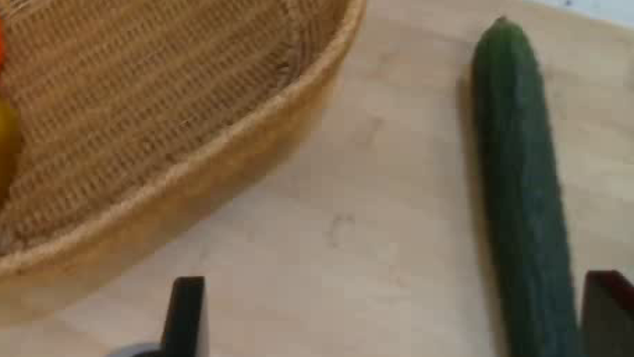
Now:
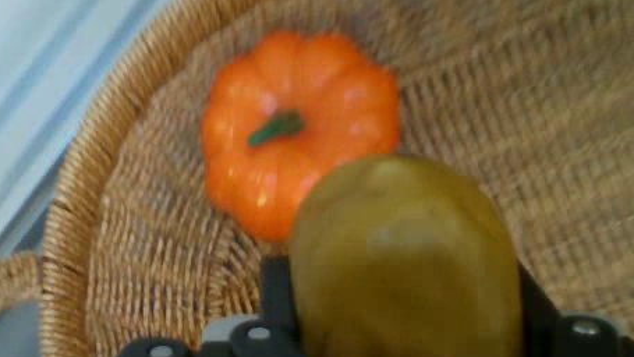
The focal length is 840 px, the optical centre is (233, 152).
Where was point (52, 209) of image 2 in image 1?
out of view
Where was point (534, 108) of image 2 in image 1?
[84, 20]
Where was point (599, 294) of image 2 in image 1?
[127, 103]
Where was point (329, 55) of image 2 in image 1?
out of view
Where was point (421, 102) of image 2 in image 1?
[20, 32]
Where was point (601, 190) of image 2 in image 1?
[123, 54]
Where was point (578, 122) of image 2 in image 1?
[108, 24]
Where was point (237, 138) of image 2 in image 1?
out of view
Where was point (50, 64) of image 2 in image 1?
out of view
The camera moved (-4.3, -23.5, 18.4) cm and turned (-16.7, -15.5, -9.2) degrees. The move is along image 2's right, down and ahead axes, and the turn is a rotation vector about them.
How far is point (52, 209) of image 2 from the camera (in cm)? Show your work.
In image 1: out of view, so can't triangulate
Depth by eye ≈ 31.7 cm
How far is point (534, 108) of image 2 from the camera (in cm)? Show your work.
In image 1: (84, 20)
Lens distortion: small
Without the rotation = (84, 20) rotated by (16.7, 15.5, 9.2) degrees = (357, -255)
Disparity in y = -255 − 108 = -363 px
Pixels from centre = -255 − 152 = -407 px
Depth = (focal length × move down − pixels from centre × move ahead) ÷ disparity = (840 × (-23.5) − (-407) × 18.4) ÷ (-363) = (-19740 − (-7488.8)) ÷ (-363) = -12251.2 ÷ (-363) = 33.7 cm
